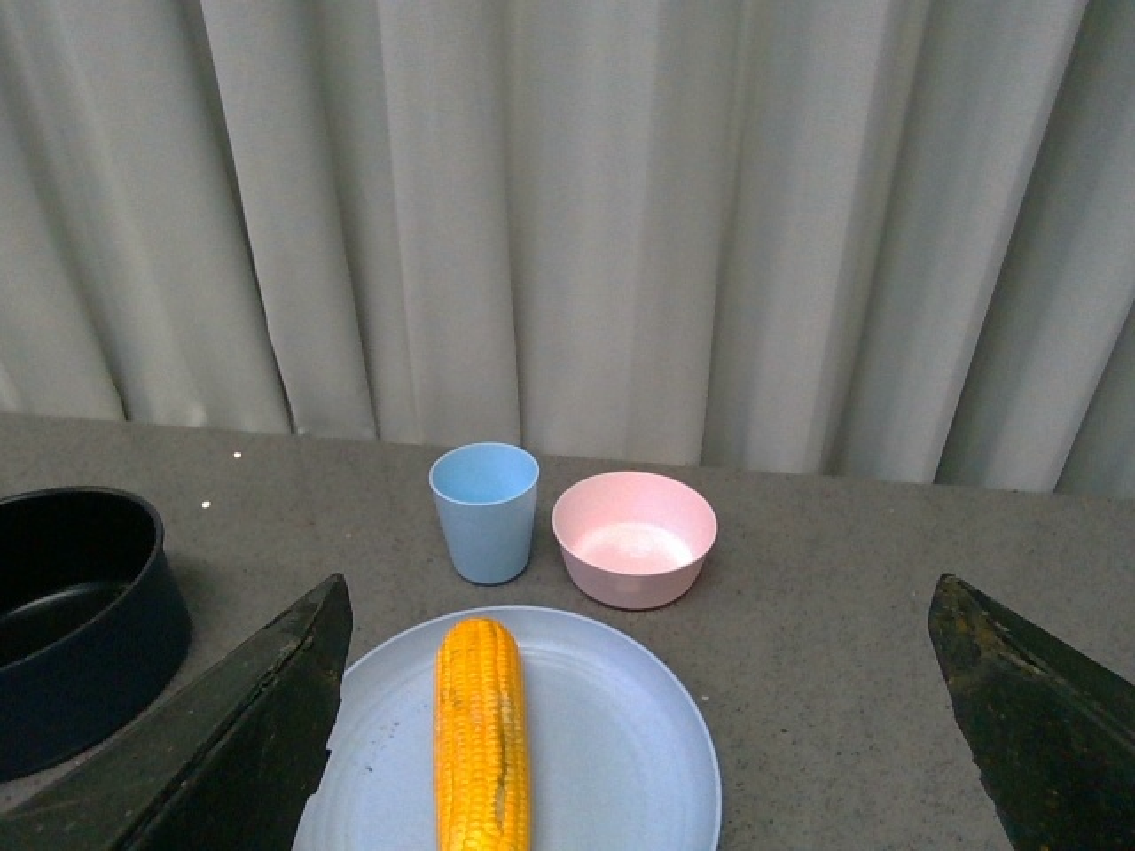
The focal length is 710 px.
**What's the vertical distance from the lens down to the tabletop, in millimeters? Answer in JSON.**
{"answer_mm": 357}

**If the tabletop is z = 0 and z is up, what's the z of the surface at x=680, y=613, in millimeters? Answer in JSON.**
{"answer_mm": 0}

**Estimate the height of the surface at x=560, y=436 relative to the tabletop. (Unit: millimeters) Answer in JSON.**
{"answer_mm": 15}

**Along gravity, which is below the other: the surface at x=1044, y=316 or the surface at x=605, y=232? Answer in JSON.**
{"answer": "surface at x=1044, y=316"}

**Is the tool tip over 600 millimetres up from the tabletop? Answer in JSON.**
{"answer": false}

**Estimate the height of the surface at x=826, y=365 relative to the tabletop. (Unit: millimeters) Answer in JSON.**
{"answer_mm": 104}

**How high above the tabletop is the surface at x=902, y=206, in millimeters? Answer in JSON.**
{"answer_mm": 233}

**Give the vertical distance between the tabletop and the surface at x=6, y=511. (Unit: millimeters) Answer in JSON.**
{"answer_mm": 77}

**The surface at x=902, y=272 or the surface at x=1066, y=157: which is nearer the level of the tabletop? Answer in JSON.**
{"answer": "surface at x=902, y=272"}

